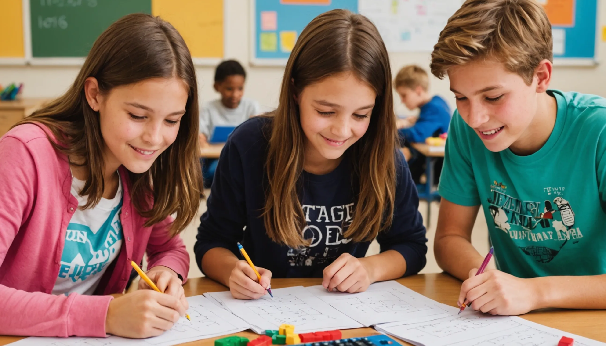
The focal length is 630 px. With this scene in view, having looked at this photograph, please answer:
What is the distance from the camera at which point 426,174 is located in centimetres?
432

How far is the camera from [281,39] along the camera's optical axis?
5.56 metres

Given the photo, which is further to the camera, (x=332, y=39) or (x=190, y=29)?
(x=190, y=29)

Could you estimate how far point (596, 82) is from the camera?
5858mm

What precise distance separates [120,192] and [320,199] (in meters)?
0.44

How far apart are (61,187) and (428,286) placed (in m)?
0.76

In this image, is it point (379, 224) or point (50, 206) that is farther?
point (379, 224)

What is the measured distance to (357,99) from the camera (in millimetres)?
1277

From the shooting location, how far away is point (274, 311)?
1.14 m

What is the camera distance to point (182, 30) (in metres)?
5.39

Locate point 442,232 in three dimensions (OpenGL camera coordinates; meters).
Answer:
(0.33, -0.14, -1.46)

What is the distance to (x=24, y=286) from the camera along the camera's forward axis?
1.21m

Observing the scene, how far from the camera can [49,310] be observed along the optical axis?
1005 mm

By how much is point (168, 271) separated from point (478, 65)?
72 cm

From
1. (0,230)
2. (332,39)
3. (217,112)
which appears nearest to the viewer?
(0,230)

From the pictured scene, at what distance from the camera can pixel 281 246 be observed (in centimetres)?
147

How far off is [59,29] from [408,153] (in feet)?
10.2

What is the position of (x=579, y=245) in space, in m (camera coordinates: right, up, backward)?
(0.59, -0.15, -1.32)

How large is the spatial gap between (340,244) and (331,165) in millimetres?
187

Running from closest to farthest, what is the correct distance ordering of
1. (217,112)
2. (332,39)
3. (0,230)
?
(0,230), (332,39), (217,112)

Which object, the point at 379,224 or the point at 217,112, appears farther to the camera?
the point at 217,112

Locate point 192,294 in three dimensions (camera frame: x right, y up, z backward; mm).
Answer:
(-219, -241, -1249)

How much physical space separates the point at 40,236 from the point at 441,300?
0.77m
